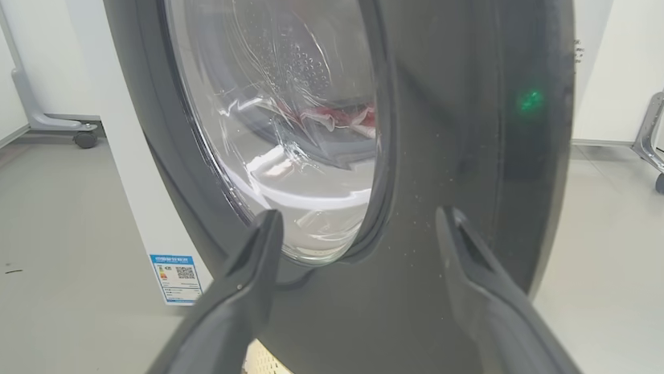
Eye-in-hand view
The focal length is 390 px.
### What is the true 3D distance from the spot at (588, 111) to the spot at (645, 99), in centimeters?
16.2

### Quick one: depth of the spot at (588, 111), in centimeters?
103.4

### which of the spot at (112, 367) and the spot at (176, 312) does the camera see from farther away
spot at (176, 312)

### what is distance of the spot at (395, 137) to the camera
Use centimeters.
13.9

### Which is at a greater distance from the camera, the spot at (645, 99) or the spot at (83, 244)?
spot at (645, 99)

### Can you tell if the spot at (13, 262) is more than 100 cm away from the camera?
No.

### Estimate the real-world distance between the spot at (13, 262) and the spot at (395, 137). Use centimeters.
76.1

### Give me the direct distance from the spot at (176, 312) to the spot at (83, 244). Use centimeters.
23.7

